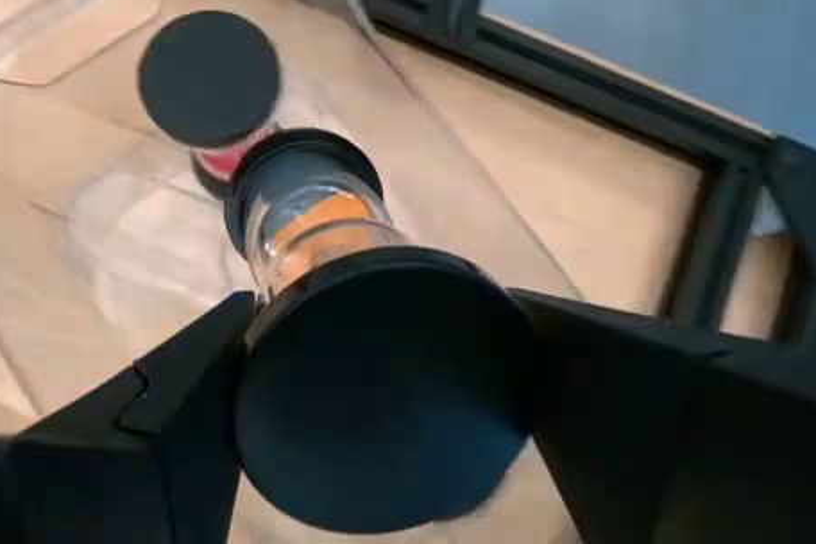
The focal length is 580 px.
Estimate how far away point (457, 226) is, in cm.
28.6
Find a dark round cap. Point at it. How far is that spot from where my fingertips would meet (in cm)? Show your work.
Where the fingertips would meet: pixel (386, 320), depth ≈ 10.9 cm
Dark round cap: pixel (208, 67), depth ≈ 18.8 cm
Forward = object depth - fingertip depth = 18.8 - 10.9 = 7.9 cm
Right of the fingertips ≈ -5.0 cm
Down from the fingertips ≈ -6.8 cm
Distance = sqrt(forward^2 + right^2 + down^2) = sqrt(7.9^2 + (-5.0)^2 + (-6.8)^2) = 11.6 cm
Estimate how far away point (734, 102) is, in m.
0.30
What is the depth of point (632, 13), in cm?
30.9
